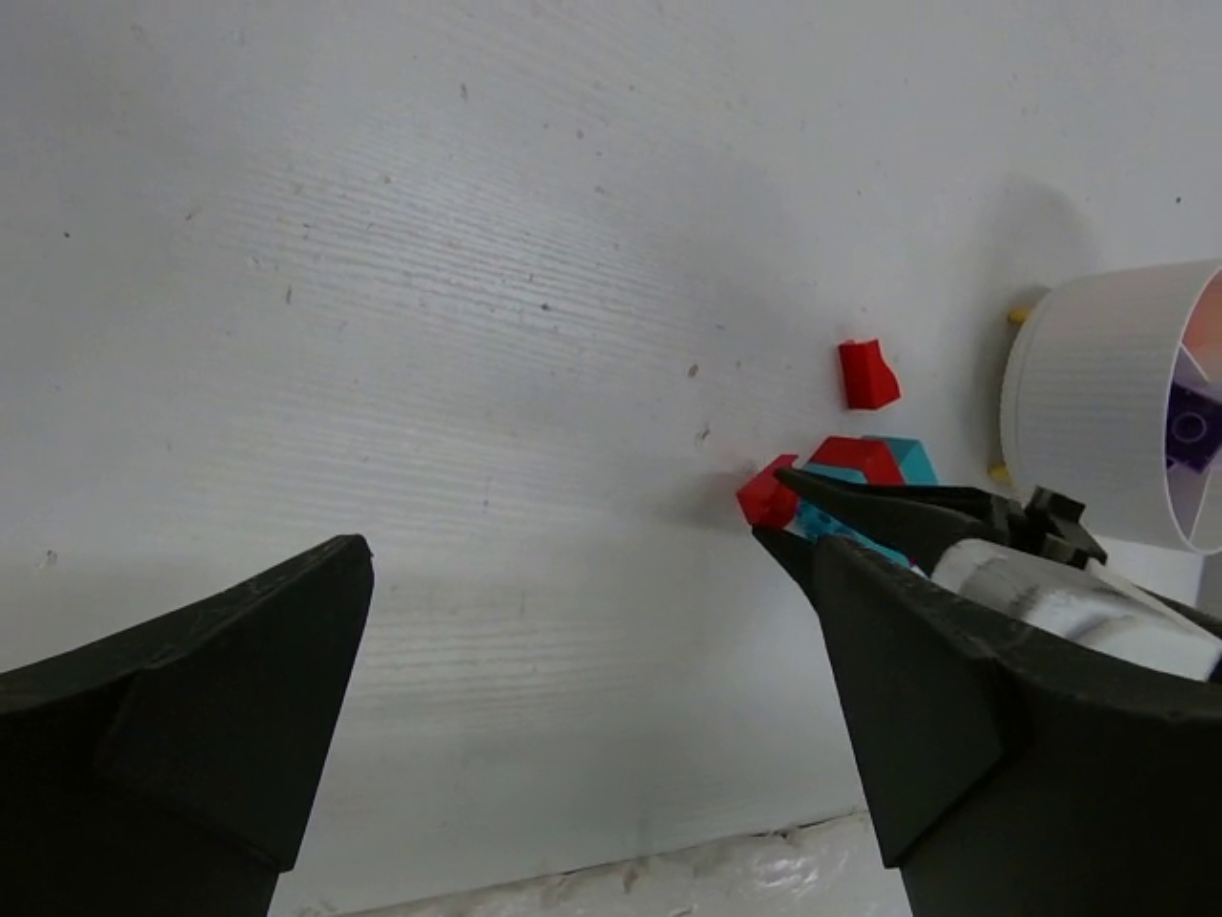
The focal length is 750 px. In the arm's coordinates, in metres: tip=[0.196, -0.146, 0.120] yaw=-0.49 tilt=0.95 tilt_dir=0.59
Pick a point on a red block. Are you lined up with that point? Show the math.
Red block: at (871, 386)
Where the gripper would land if lowered straight down: (409, 495)
Error right in the picture ≈ 0.210 m
Error up in the picture ≈ 0.035 m
Picture right, in the arm's axes = (cos(yaw), sin(yaw)) = (cos(-0.49), sin(-0.49)) = (0.882, -0.471)
Picture up, in the arm's axes = (-sin(yaw), cos(yaw)) = (0.471, 0.882)
Move = error right × picture right + error up × picture up = 0.210 × (0.882, -0.471) + 0.035 × (0.471, 0.882) = (0.202, -0.068) m
Target = tip + move = (0.196, -0.146) + (0.202, -0.068) = (0.398, -0.214) m
Length of the move = √(0.202² + (-0.068)²) = 0.213 m
Lined up (within 0.02 m)? 0.213 ≥ 0.02, so no
